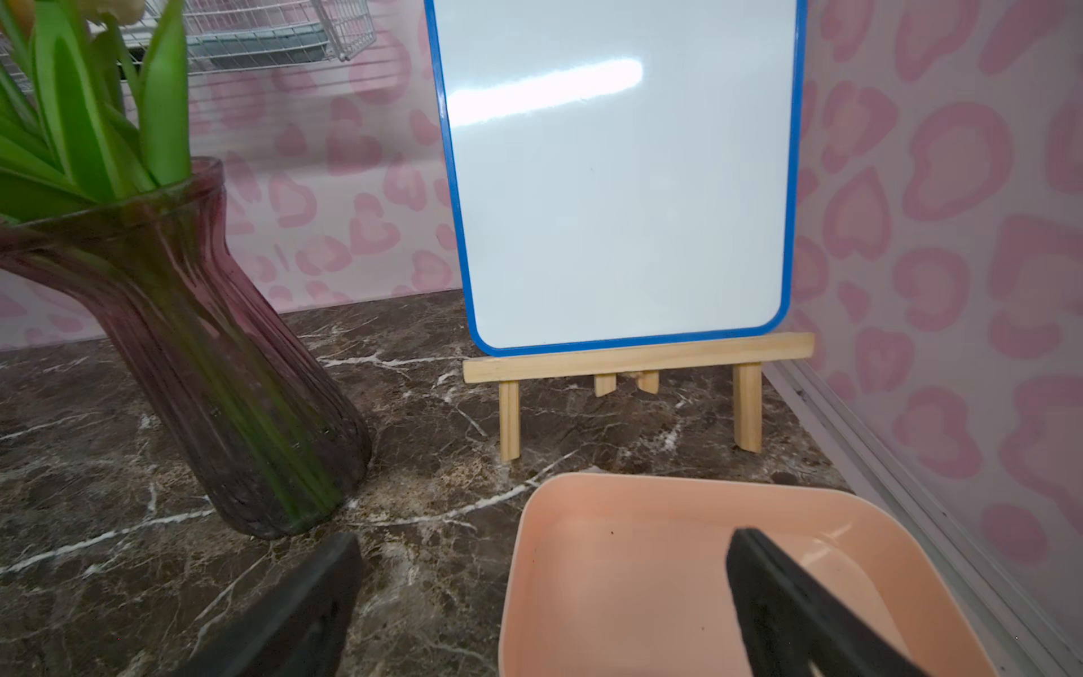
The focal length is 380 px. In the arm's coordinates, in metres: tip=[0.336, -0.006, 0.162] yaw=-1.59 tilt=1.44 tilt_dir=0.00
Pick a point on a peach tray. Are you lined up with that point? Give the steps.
Peach tray: at (614, 561)
Spot straight below the gripper: below the picture
Offset right in the picture ≈ 0.031 m
Offset up in the picture ≈ 0.073 m
Picture right, in the arm's axes = (cos(yaw), sin(yaw)) = (cos(-1.59), sin(-1.59)) = (-0.019, -1.000)
Picture up, in the arm's axes = (-sin(yaw), cos(yaw)) = (1.000, -0.019)
Move = offset right × picture right + offset up × picture up = 0.031 × (-0.019, -1.000) + 0.073 × (1.000, -0.019) = (0.072, -0.032) m
Target = tip + move = (0.336, -0.006) + (0.072, -0.032) = (0.408, -0.038) m
Distance to move = √(0.072² + (-0.032)²) = 0.079 m
Lined up (within 0.02 m)? 0.079 ≥ 0.02, so no
